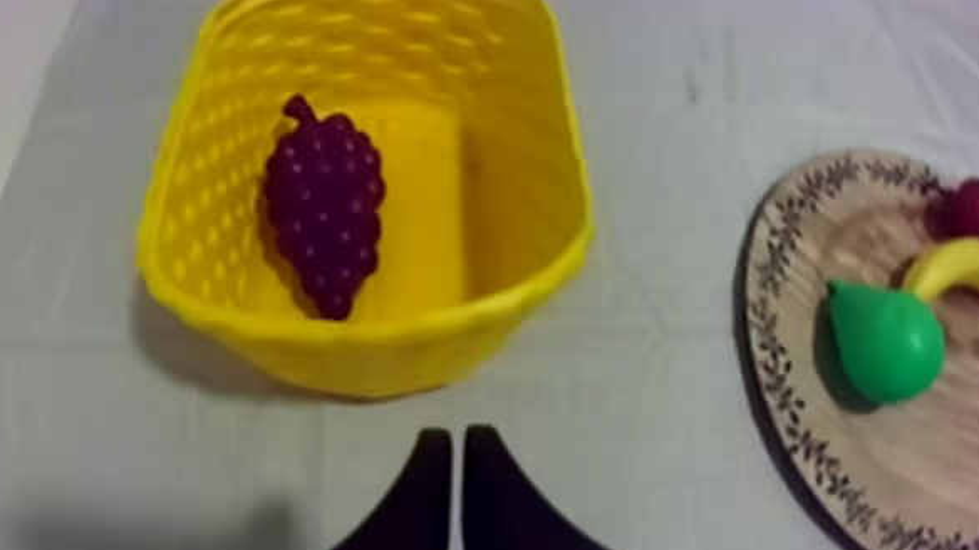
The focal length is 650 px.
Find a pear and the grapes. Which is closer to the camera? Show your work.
Pear: pixel (884, 339), depth ≈ 29.8 cm
Grapes: pixel (324, 200), depth ≈ 33.6 cm
Comparison: 29.8 < 33.6
Answer: pear
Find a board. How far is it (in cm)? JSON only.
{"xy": [917, 460], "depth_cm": 31.9}
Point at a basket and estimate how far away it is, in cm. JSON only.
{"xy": [381, 359], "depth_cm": 25.8}
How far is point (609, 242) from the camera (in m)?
0.384
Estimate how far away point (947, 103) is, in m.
0.457
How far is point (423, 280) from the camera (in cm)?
36.9
